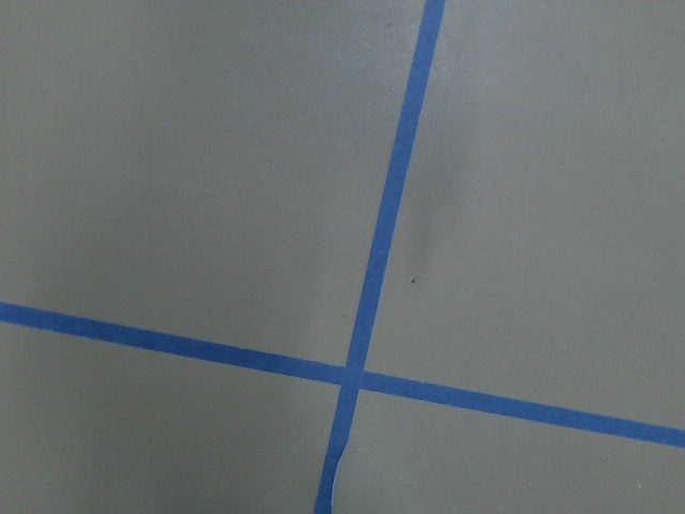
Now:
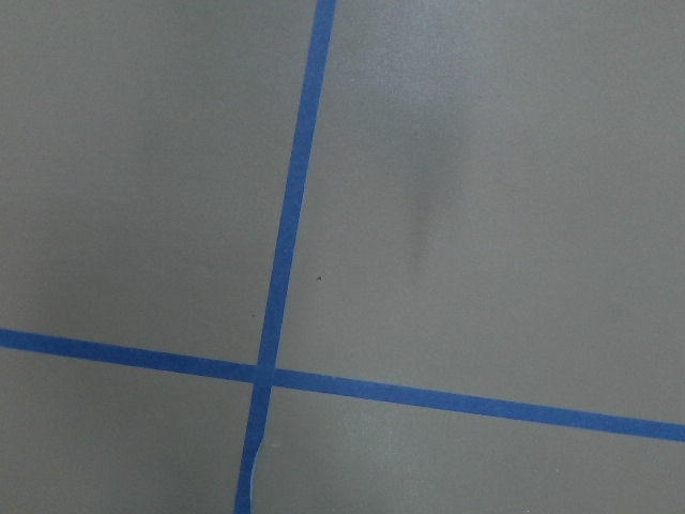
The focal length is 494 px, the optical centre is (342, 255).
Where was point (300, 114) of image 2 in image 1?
[403, 113]
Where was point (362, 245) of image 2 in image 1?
[457, 250]
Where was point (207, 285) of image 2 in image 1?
[299, 283]
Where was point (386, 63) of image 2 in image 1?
[492, 67]
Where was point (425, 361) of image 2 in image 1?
[514, 370]
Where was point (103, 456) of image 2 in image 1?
[184, 454]
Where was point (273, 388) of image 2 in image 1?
[360, 391]
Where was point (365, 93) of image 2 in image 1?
[469, 96]
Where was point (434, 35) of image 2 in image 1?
[540, 41]
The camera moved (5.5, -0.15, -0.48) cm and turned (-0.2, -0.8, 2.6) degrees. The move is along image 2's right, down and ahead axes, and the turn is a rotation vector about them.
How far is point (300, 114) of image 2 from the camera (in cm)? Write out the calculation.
Same point in image 1: (403, 113)
Lens distortion: small
Corrected for the turn = (403, 113) rotated by (0.2, 0.8, -2.6) degrees = (404, 108)
Parallax in x = 404 - 300 = 104 px
Pixels from centre = 404 - 342 = 62 px
Depth = (focal length · move right - pixels from centre · move ahead) / parallax = (494 · 5.5 - 62 · (-0.48)) / 104 = (2717 - (-29.76)) / 104 = 2746.76 / 104 = 26.4 cm
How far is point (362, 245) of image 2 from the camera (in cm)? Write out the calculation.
Same point in image 1: (457, 250)
Lens distortion: small
Corrected for the turn = (457, 250) rotated by (0.2, 0.8, -2.6) degrees = (464, 243)
Parallax in x = 464 - 362 = 102 px
Pixels from centre = 464 - 342 = 122 px
Depth = (focal length · move right - pixels from centre · move ahead) / parallax = (494 · 5.5 - 122 · (-0.48)) / 102 = (2717 - (-58.56)) / 102 = 2775.56 / 102 = 27.2 cm
